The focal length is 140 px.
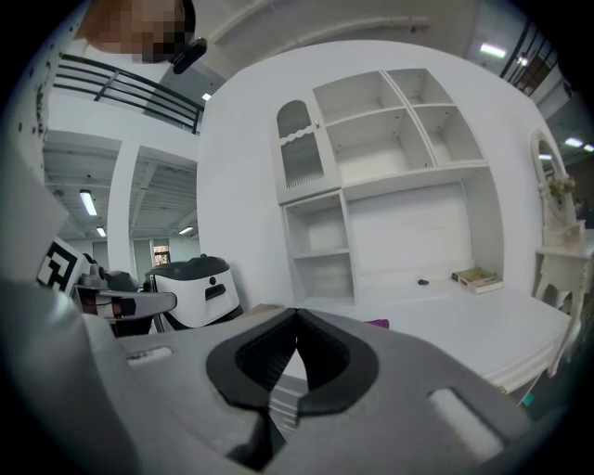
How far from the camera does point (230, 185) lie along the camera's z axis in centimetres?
112.6

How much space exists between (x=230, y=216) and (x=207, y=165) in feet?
2.65

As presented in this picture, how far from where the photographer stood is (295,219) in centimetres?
71.3

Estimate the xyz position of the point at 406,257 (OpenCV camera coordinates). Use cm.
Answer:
(56.5, 10.0, 61.9)

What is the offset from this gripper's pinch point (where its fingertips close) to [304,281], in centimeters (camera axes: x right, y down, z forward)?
(4.2, 17.2, 60.2)

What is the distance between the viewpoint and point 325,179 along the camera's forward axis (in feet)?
1.76

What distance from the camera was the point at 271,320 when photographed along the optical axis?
0.283 ft

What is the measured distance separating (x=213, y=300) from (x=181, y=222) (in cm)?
447.4

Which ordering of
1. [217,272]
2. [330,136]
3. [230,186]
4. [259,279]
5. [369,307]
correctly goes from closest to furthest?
[369,307]
[330,136]
[217,272]
[259,279]
[230,186]

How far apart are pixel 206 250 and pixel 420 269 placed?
5.872 ft

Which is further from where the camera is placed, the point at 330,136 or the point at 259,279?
the point at 259,279

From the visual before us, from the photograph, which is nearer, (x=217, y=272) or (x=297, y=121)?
(x=297, y=121)

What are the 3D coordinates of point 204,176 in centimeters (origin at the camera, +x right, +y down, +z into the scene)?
(-106.6, -70.3, 135.0)

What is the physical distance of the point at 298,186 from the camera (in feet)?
1.92

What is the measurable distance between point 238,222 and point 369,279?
101.7 centimetres

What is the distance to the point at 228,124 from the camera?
1165 mm

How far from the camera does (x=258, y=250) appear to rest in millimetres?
999

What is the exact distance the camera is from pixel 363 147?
26.67 inches

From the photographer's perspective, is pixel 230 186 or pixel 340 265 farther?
pixel 230 186

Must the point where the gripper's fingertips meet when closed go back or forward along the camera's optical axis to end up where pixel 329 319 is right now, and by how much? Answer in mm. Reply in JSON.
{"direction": "back", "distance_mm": 20}

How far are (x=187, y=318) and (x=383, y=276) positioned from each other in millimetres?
1097

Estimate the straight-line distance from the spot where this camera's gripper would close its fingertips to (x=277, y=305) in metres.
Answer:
0.94

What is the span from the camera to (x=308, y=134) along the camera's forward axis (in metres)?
0.56

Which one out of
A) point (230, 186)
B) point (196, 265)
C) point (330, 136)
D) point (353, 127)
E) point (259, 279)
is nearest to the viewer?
point (353, 127)

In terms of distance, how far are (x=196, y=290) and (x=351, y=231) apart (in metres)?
0.87

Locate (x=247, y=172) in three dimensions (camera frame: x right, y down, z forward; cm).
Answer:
(-40.9, -53.3, 103.1)

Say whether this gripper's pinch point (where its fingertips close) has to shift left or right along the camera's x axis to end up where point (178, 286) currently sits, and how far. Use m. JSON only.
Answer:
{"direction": "left", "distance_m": 0.651}
